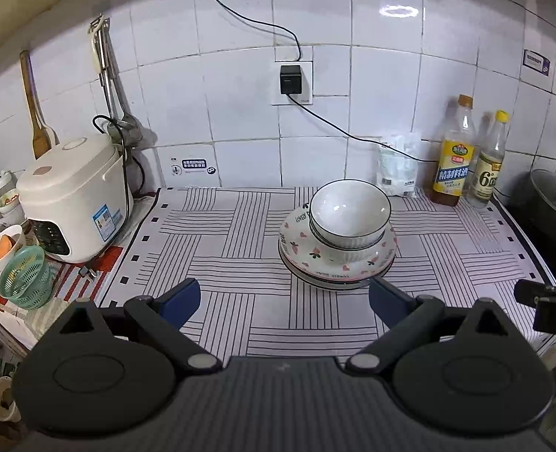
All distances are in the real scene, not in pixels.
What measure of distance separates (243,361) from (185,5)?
59.5 cm

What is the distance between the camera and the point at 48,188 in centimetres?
36.1

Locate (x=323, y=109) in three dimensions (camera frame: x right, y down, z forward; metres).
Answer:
(0.095, -0.241, 0.538)

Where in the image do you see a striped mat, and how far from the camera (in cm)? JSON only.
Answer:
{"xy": [234, 254], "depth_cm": 50.1}

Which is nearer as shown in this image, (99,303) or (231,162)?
(99,303)

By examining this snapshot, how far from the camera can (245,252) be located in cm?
50.4

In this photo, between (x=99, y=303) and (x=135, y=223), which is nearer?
(x=99, y=303)

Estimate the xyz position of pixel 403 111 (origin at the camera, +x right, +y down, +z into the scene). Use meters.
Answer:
(0.270, -0.245, 0.522)

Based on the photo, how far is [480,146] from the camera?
1.762 feet

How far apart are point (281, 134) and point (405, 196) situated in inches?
12.45

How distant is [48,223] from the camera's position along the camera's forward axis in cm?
39.2

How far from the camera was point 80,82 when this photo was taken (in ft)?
1.586

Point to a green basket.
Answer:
[28,277]

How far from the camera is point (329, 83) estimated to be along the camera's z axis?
49.9cm

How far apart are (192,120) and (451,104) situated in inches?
23.05

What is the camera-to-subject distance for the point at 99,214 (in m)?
0.465

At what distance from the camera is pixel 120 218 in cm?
53.5

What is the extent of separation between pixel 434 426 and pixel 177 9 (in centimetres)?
63.3

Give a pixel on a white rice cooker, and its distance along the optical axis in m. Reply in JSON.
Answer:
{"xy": [74, 199], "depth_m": 0.402}
